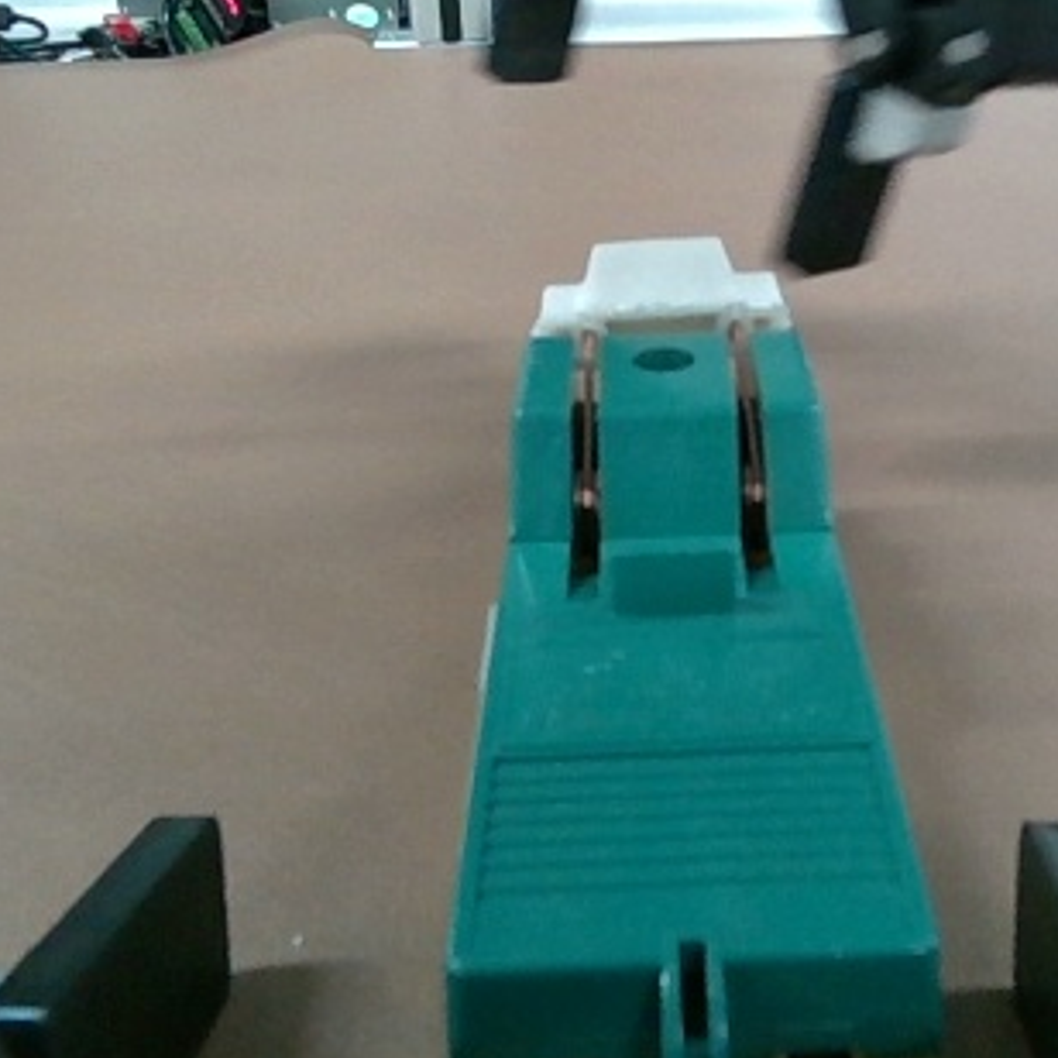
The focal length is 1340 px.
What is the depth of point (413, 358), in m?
0.316
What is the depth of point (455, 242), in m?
0.396
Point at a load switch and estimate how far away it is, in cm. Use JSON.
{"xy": [688, 719], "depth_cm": 14.3}
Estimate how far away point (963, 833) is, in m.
0.170
